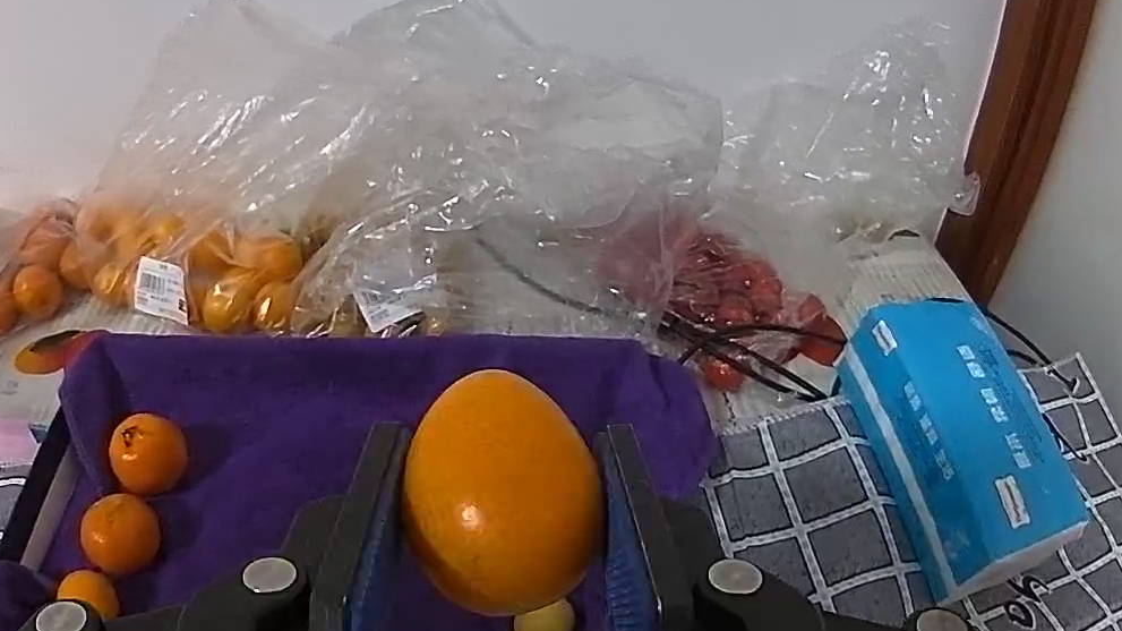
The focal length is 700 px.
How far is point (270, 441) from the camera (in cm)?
35.7
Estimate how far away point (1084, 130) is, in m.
0.40
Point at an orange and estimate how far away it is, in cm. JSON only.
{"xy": [498, 489], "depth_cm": 9.7}
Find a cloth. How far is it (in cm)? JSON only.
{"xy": [277, 418], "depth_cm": 36.8}
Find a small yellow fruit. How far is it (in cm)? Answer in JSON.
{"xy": [542, 628], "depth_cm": 26.4}
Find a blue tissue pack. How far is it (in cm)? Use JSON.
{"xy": [983, 485], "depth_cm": 25.2}
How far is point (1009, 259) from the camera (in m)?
0.51
